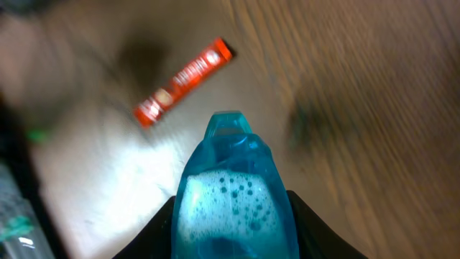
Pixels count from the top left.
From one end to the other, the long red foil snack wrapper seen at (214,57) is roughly 0.16 metres.
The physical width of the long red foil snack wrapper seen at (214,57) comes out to 0.03 metres.
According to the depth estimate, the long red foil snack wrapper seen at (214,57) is 0.30 metres from the camera.
